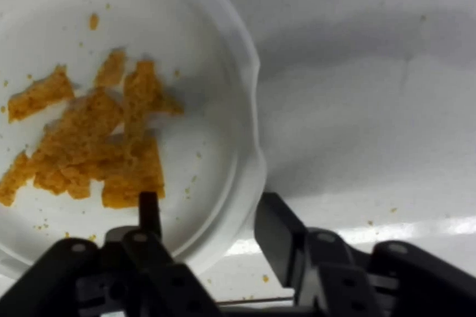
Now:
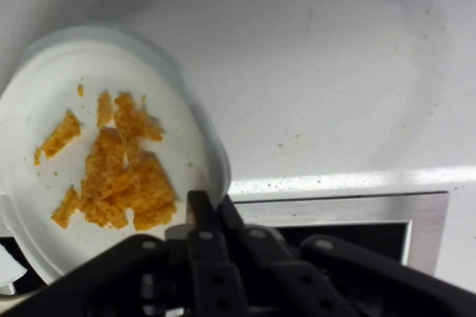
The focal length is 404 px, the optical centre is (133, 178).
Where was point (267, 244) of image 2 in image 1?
on the gripper
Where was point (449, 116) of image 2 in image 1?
out of view
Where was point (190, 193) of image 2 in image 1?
moved
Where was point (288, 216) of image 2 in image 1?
hidden
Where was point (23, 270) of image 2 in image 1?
out of view
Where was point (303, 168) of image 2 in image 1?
hidden
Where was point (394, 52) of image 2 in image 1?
out of view
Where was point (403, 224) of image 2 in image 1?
out of view
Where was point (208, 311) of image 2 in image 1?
on the gripper
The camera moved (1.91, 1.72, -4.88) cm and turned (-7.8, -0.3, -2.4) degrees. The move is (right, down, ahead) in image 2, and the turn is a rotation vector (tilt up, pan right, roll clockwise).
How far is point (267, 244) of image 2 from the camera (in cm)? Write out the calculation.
In image 1: it moves with the camera, so can't triangulate
Depth ≈ 12.3 cm
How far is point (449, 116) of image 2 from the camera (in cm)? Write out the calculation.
In image 1: out of view, so can't triangulate
Depth ≈ 19.6 cm
